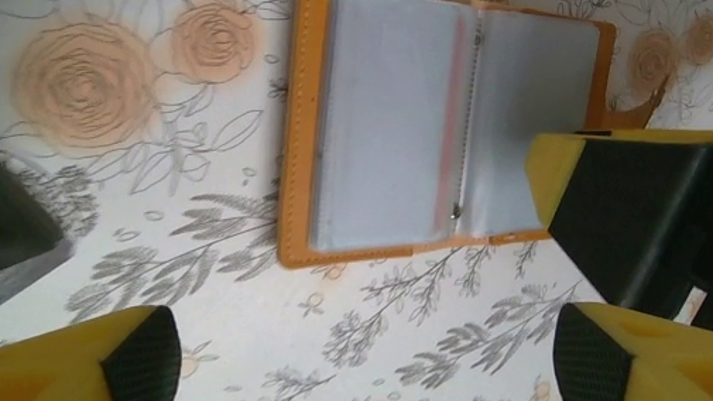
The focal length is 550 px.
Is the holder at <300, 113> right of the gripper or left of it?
Left
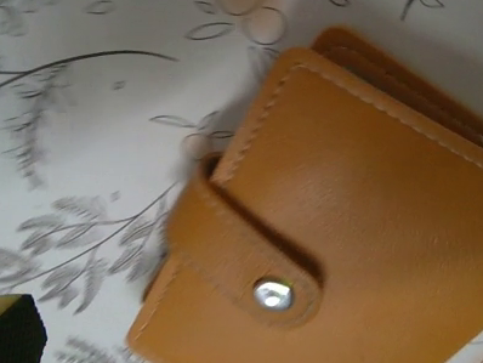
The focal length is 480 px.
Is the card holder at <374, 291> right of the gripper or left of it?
Right
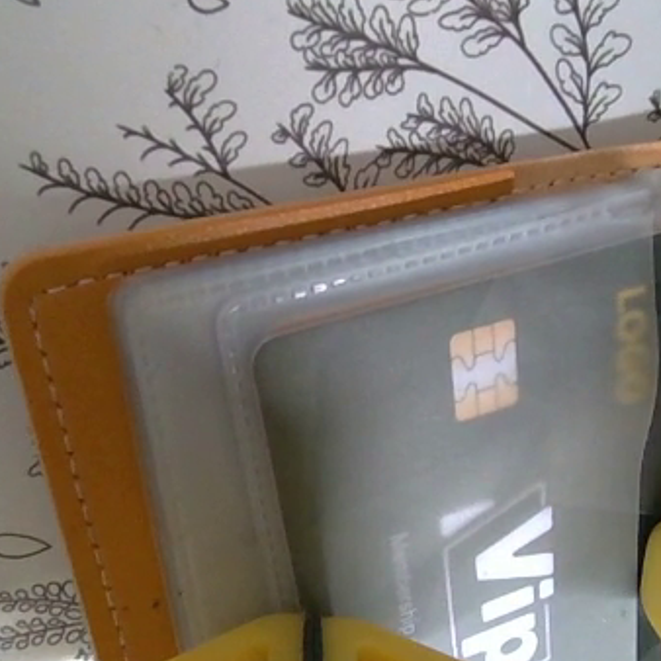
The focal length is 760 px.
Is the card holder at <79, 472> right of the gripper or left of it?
Left
